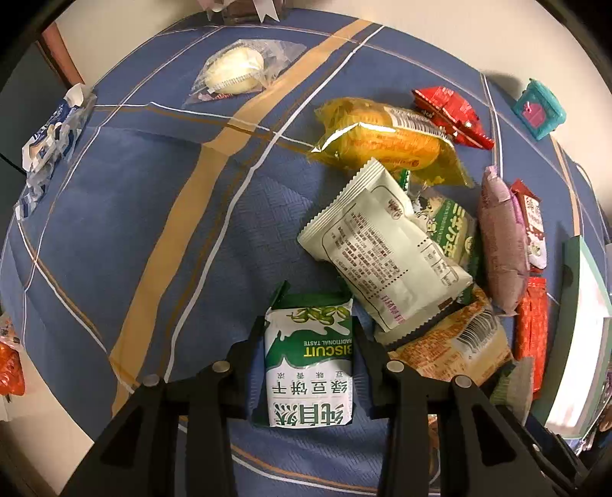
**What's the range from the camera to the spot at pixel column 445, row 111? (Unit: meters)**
Somewhere near 0.12 m.

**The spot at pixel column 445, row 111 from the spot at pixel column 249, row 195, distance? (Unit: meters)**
Close to 0.15 m.

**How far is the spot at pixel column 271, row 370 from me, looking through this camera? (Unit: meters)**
The spot at pixel column 271, row 370 sits about 0.09 m away.

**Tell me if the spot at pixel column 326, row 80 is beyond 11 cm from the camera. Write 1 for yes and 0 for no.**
1

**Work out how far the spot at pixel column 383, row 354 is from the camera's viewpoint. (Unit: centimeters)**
It's roughly 8 cm from the lens.

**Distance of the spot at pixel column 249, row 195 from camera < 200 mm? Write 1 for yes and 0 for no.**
1

